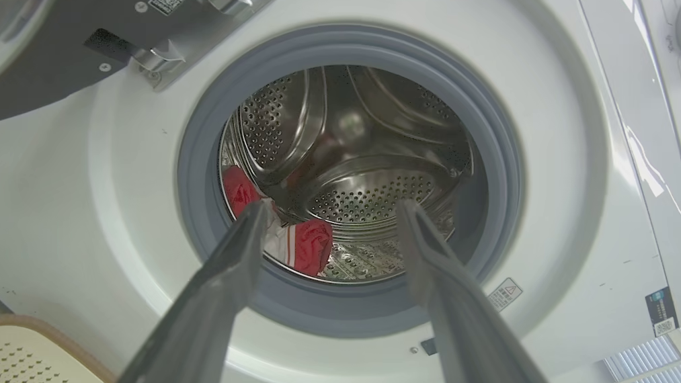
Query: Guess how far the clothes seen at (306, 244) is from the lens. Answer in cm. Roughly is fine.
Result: roughly 56 cm
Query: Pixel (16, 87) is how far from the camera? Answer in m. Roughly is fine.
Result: roughly 0.22 m
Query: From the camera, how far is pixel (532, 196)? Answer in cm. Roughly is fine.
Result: roughly 32 cm
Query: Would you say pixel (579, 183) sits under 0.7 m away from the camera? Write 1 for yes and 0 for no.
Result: 1
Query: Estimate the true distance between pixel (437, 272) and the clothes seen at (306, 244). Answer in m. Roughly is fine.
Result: roughly 0.49 m
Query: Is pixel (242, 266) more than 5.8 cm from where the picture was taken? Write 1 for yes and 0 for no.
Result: 1
